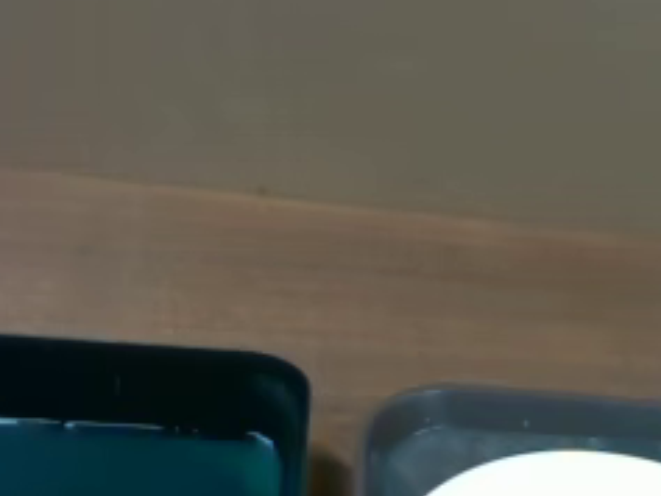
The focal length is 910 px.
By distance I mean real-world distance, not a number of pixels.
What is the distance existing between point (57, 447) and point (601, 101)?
38.8 cm

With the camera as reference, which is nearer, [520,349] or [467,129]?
[520,349]

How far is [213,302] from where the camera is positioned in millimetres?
495

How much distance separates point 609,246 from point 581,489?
292 mm

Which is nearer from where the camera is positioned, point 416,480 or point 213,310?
point 416,480

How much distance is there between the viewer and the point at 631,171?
599 millimetres

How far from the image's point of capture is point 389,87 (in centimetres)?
58.4

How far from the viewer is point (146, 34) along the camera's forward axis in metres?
0.580

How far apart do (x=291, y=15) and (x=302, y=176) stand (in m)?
0.104

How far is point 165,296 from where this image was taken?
0.497 metres

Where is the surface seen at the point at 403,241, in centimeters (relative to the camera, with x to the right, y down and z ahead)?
(4.8, -0.4, 58.2)

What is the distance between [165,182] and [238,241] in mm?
88

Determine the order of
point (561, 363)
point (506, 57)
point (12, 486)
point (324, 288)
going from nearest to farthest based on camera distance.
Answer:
point (12, 486), point (561, 363), point (324, 288), point (506, 57)

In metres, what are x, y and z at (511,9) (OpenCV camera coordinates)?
(0.112, -0.146, 0.556)

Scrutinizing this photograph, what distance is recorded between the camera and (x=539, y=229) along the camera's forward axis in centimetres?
61.5

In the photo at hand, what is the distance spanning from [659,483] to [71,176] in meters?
0.424

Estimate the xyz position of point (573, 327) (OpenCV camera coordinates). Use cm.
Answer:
(13.8, 4.5, 50.1)

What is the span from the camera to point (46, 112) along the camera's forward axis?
0.607 meters

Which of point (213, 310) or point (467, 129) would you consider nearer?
point (213, 310)

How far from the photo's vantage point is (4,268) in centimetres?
51.2

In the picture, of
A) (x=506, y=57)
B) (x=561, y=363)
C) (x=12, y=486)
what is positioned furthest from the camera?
(x=506, y=57)

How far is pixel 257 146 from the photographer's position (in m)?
0.609

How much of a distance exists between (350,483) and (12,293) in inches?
8.39
